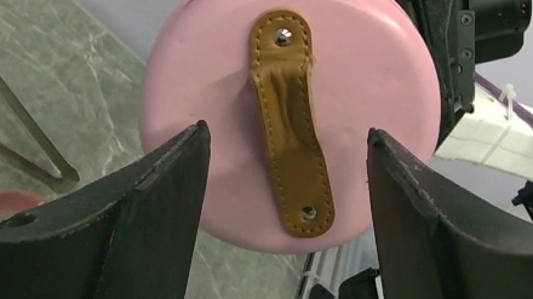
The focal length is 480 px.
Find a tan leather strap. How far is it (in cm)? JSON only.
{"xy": [281, 47], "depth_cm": 14.9}
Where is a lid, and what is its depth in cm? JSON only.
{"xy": [373, 74], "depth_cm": 15.6}
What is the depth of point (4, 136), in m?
0.54
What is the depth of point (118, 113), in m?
0.68
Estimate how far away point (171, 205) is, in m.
0.11
